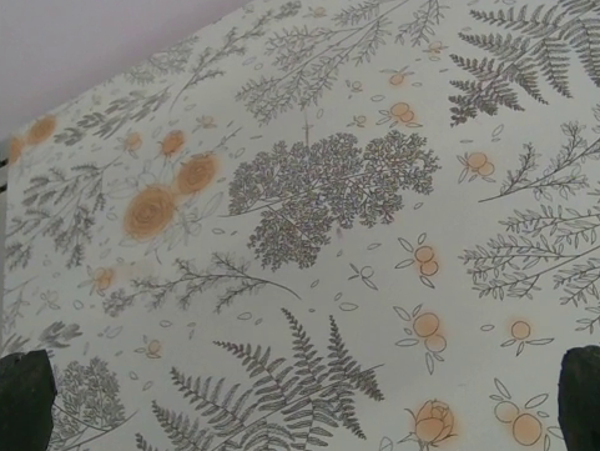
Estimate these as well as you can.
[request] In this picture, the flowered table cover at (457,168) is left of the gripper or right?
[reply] Right.
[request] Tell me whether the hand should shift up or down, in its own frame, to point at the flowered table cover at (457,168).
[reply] Down.
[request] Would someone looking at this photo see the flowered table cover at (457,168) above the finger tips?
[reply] Yes.
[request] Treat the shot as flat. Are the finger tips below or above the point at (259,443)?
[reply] Above.
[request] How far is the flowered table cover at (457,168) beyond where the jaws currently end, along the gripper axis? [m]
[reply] 0.204 meters.
